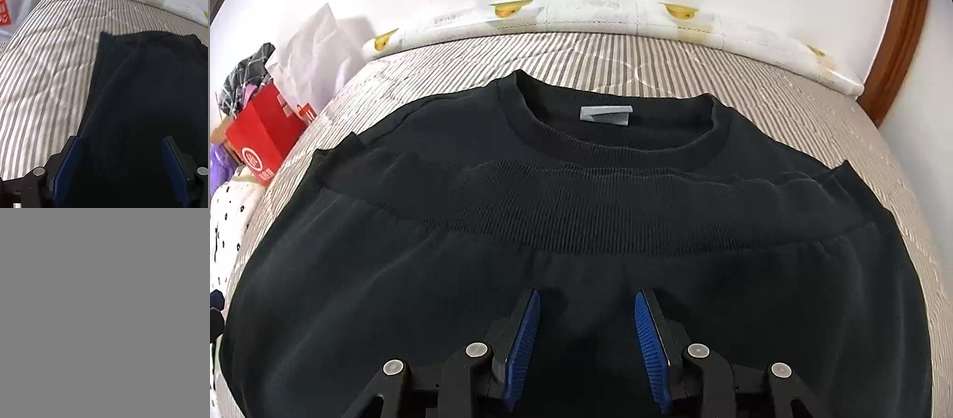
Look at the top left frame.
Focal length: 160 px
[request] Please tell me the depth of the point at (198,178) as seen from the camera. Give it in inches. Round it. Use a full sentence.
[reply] The image puts the point at (198,178) at a depth of 3 inches.
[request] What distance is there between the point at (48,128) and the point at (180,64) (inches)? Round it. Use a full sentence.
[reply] The 3D distance between the point at (48,128) and the point at (180,64) comes to 9 inches.
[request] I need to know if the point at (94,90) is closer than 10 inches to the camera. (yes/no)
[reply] yes
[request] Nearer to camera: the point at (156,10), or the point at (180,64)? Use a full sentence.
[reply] For the point at (156,10) versus the point at (180,64), closer to the camera is the point at (180,64).
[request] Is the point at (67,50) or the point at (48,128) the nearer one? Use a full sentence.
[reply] The nearer to the camera, of the point at (67,50) and the point at (48,128), is the point at (48,128).
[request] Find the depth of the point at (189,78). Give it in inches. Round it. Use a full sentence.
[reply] The point at (189,78) appears at a camera distance of 9 inches.
